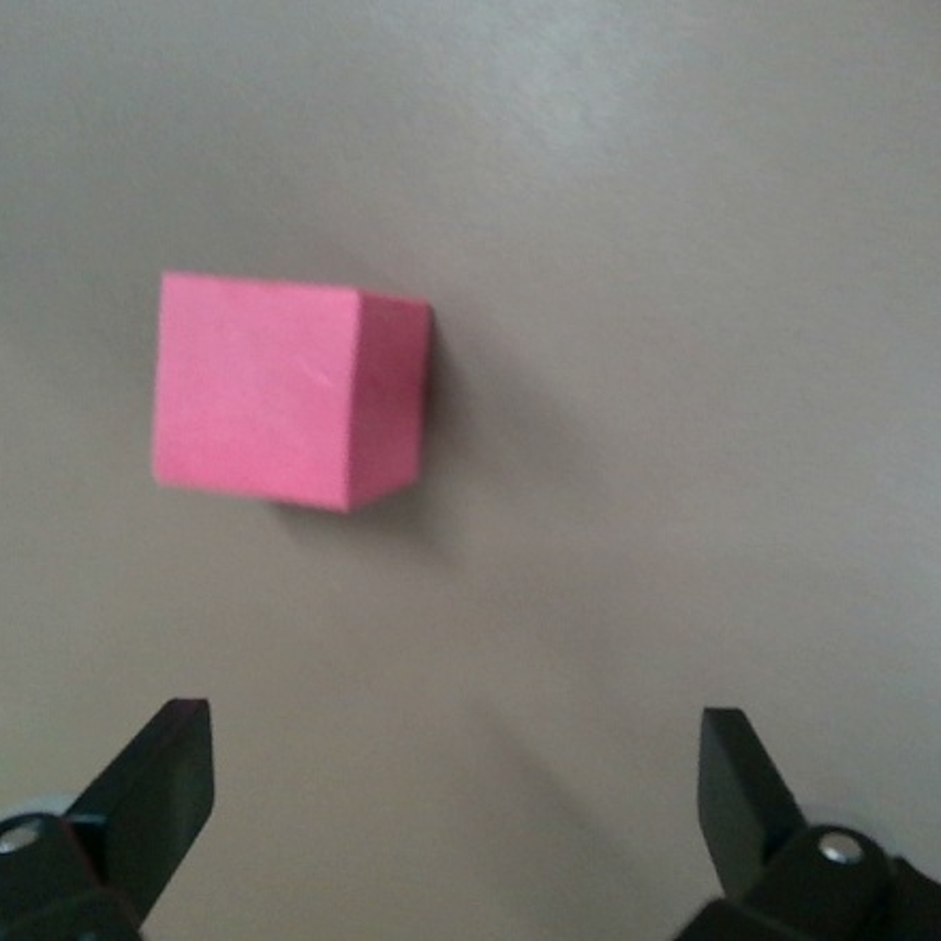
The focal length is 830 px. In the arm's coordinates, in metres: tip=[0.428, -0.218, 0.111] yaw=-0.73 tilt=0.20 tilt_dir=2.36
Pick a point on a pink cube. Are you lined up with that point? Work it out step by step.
Pink cube: pixel (291, 383)
Going straight down, the gripper lands at: (547, 594)
Error right in the image ≈ -0.060 m
Error up in the image ≈ 0.073 m
Image right, in the arm's axes = (cos(yaw), sin(yaw)) = (cos(-0.73), sin(-0.73)) = (0.745, -0.667)
Image up, in the arm's axes = (-sin(yaw), cos(yaw)) = (0.667, 0.745)
Move = error right · image right + error up · image up = -0.060 · (0.745, -0.667) + 0.073 · (0.667, 0.745) = (0.004, 0.094) m
Target = tip + move = (0.428, -0.218) + (0.004, 0.094) = (0.432, -0.124) m
Length of the move = √(0.004² + 0.094²) = 0.094 m
Lined up (within 0.02 m)? 0.094 ≥ 0.02, so no
